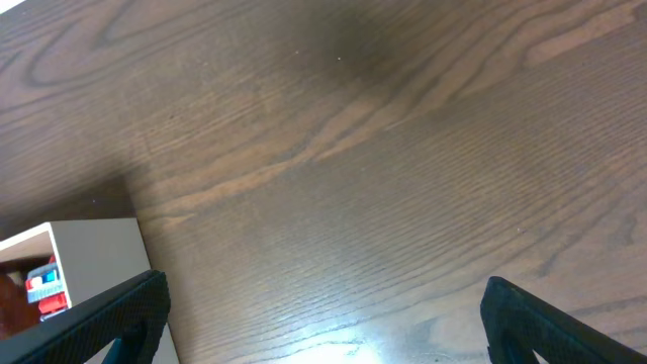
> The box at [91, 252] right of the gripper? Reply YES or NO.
NO
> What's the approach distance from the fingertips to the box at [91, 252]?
Roughly 6.4 inches ahead of the tips.
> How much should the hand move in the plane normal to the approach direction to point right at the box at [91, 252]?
Go 8.0 inches left and 4.2 inches down.
